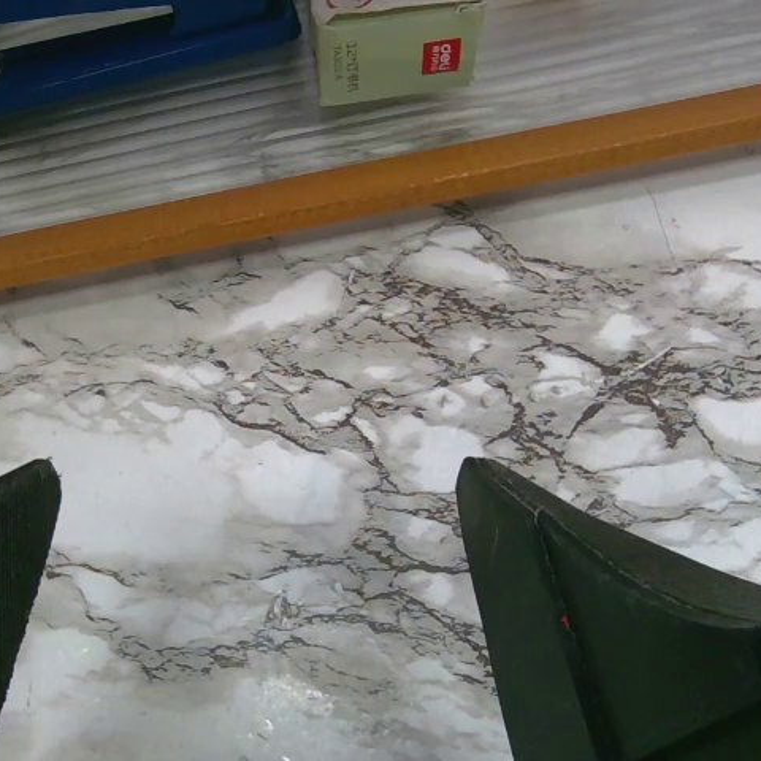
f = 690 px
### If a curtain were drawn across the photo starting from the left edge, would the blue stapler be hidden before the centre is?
Yes

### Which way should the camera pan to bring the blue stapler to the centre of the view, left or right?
Left

